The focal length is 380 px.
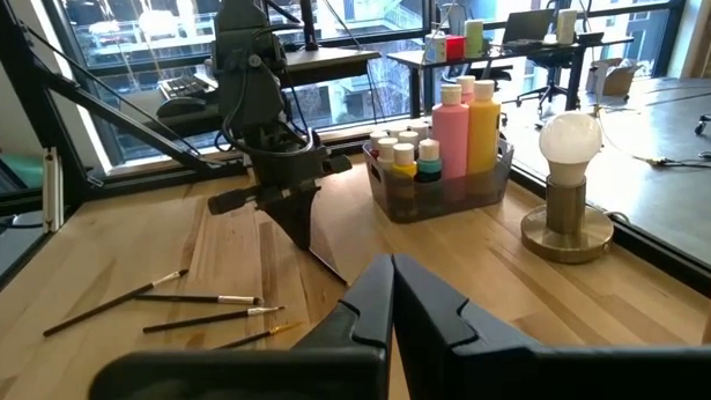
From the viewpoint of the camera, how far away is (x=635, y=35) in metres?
3.848

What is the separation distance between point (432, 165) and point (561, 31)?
262.5 cm

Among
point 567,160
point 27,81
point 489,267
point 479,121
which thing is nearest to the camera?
point 567,160

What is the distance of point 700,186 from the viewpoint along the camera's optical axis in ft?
7.030

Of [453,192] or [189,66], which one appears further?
[189,66]

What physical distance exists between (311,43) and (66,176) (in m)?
1.076

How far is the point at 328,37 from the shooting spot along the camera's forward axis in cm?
346.8

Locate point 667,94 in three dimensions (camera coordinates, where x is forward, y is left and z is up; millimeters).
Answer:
(3658, -3109, 1054)

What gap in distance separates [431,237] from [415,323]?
0.413 m

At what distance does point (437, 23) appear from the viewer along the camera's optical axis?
139.34 inches

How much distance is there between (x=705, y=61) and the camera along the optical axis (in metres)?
3.796

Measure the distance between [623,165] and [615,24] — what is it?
2176 millimetres

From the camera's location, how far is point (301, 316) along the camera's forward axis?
37.7 cm

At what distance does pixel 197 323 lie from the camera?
0.379 m

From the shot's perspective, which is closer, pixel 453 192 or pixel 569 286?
pixel 569 286

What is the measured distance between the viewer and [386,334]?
0.063 metres

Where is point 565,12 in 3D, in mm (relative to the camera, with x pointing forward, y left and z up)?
(2468, -1405, 1255)

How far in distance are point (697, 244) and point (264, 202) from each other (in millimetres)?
2091

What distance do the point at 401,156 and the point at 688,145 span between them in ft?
10.702

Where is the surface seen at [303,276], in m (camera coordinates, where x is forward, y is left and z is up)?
(0.435, 0.060, -0.089)

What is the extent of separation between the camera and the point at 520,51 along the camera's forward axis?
2445mm

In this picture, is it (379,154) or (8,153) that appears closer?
(379,154)

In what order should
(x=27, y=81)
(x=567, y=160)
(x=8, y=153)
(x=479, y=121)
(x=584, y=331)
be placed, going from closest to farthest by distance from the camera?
(x=584, y=331), (x=567, y=160), (x=479, y=121), (x=27, y=81), (x=8, y=153)
